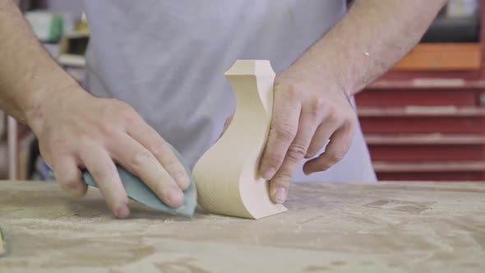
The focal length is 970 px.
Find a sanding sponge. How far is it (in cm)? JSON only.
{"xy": [150, 195], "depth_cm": 95.3}
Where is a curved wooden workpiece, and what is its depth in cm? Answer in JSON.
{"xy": [241, 149], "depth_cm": 97.6}
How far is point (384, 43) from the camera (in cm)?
112.1
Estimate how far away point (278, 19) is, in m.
1.25
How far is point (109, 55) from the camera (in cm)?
127.5
